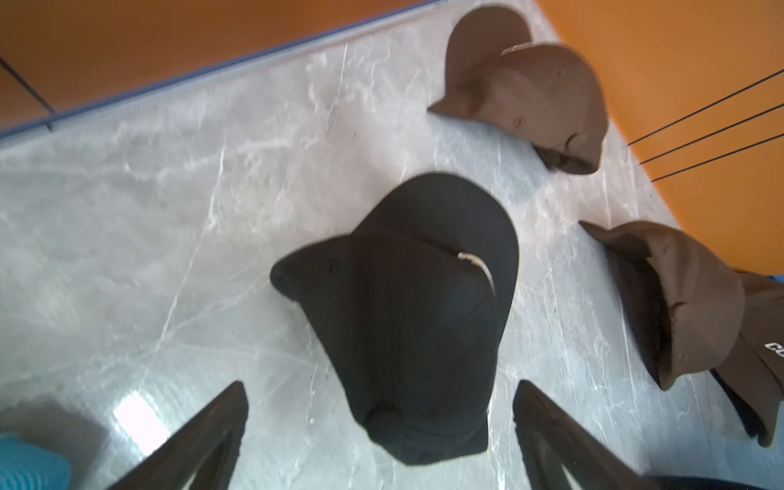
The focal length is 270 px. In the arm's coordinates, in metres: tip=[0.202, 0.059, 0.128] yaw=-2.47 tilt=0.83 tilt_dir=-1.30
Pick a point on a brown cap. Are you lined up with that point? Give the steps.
Brown cap: at (529, 89)
Where the gripper would land if it went straight down: (319, 359)
Error right in the picture ≈ 0.150 m
Error up in the picture ≈ 0.204 m
Picture right, in the arm's axes = (cos(yaw), sin(yaw)) = (cos(-2.47), sin(-2.47)) = (-0.783, -0.622)
Picture up, in the arm's axes = (-sin(yaw), cos(yaw)) = (0.622, -0.783)
Move = error right * picture right + error up * picture up = 0.150 * (-0.783, -0.622) + 0.204 * (0.622, -0.783) = (0.009, -0.253) m
New position = tip + move = (0.202, 0.059) + (0.009, -0.253) = (0.211, -0.194) m
Length of the move = sqrt(0.009^2 + (-0.253)^2) = 0.253 m
Lined up (within 0.02 m)? 0.253 >= 0.02, so no
